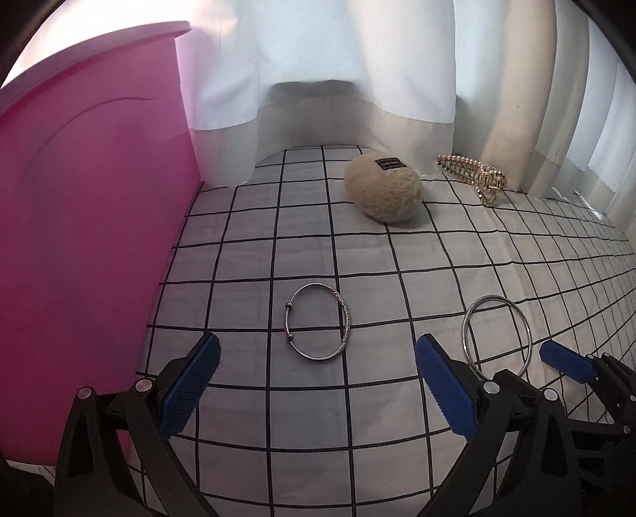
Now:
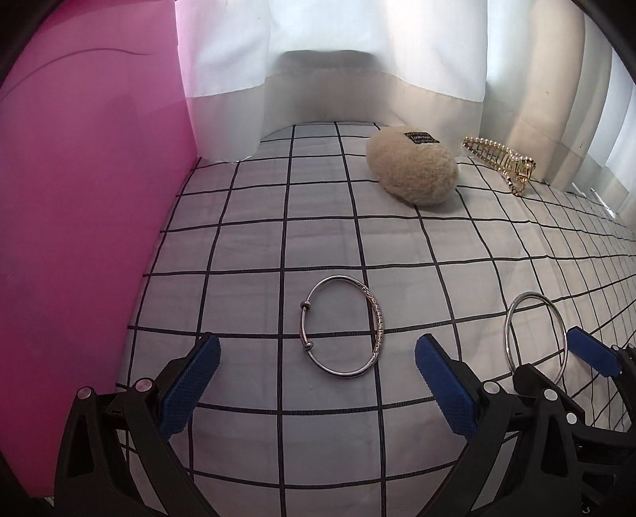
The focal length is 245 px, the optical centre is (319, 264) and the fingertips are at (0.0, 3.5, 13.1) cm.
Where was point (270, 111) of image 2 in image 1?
[263, 139]
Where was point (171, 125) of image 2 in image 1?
[177, 154]
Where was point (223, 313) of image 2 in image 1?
[225, 313]
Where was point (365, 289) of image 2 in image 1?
[336, 294]
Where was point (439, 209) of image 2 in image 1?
[407, 225]
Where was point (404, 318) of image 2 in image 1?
[368, 316]
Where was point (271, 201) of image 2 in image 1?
[264, 222]
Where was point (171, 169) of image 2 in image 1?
[179, 192]
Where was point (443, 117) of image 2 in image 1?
[415, 139]
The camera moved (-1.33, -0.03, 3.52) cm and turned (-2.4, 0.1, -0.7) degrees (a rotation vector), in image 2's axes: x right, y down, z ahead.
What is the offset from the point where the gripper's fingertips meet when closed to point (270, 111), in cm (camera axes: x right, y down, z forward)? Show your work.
In image 1: (263, 139)
Lens distortion: too large to triangulate
Depth ~ 20.9 cm
Right of the camera ~ -4.9 cm
Down from the camera ~ -15.5 cm
Offset = (right, down, depth) - fingertips = (-4.9, -15.5, 20.9) - (0.0, 3.5, 13.1) = (-4.9, -19.0, 7.8) cm
Between the fingers? no
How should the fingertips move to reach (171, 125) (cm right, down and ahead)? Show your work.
In image 1: (177, 154)
Lens distortion: too large to triangulate
Depth ~ 14.2 cm
Right of the camera ~ -11.5 cm
Down from the camera ~ -10.9 cm
Offset = (right, down, depth) - fingertips = (-11.5, -10.9, 14.2) - (0.0, 3.5, 13.1) = (-11.5, -14.4, 1.1) cm
Between the fingers? no
